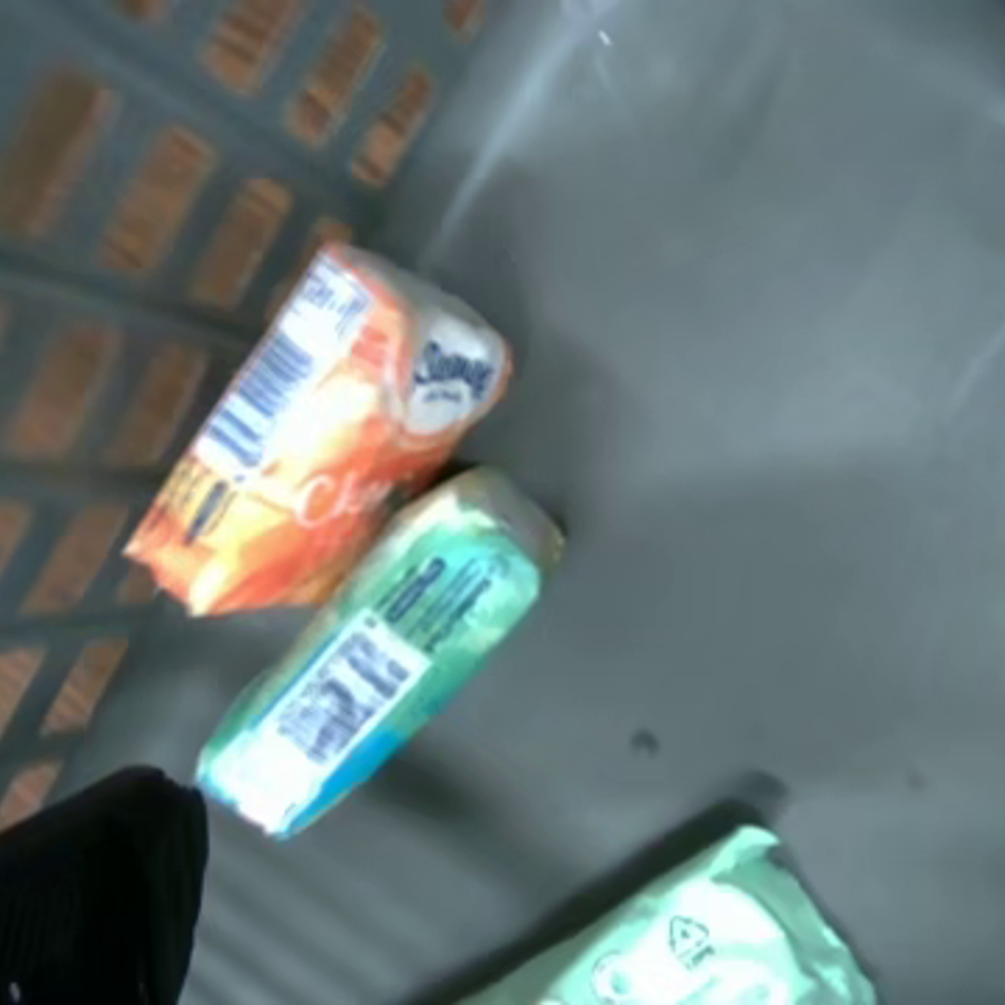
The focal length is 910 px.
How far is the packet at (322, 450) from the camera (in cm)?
17.8
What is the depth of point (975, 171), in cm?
19.9
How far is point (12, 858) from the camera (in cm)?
7.1
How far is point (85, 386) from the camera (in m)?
0.159
